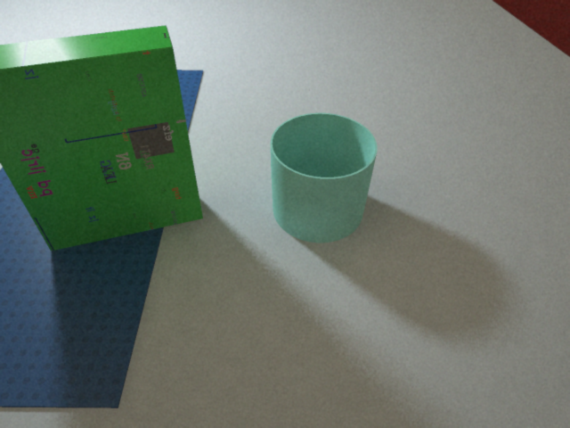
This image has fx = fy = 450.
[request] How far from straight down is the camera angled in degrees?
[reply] 44°
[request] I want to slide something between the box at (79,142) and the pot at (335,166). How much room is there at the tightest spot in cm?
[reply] 7.9 cm
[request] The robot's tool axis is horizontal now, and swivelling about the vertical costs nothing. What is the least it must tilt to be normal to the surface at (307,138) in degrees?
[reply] 1°
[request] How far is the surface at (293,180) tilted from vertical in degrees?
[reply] 1°
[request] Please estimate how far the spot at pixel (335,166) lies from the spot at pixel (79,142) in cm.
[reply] 28.5 cm
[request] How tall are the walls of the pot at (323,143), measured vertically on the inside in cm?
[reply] 9.4 cm
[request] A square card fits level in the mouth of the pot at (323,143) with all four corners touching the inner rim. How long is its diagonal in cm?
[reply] 10.6 cm
